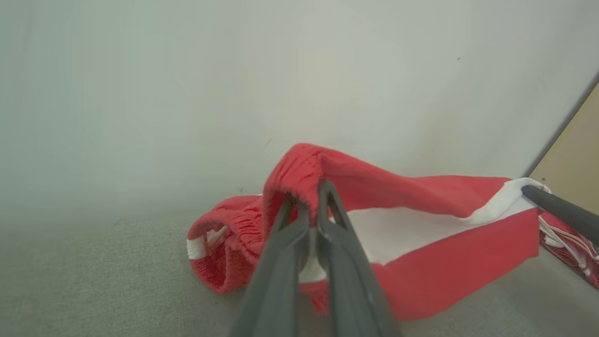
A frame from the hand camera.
the spot at pixel (267, 65) compared to the pale wall located at (162, 65), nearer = the pale wall located at (162, 65)
depth reading for the spot at pixel (121, 111) = 316 millimetres
true distance the spot at pixel (121, 111) to the pale wall located at (162, 65) = 71 millimetres
spatial distance the spot at pixel (158, 169) to the spot at pixel (406, 62) = 448 millimetres
the spot at pixel (205, 74) distance from lens = 342 millimetres
farther object (the spot at pixel (350, 126) | the spot at pixel (158, 169)) = the spot at pixel (350, 126)
Euclidean distance the spot at pixel (350, 126) to the spot at pixel (205, 74) = 269 millimetres
the spot at pixel (276, 154) distance from lens = 455 millimetres
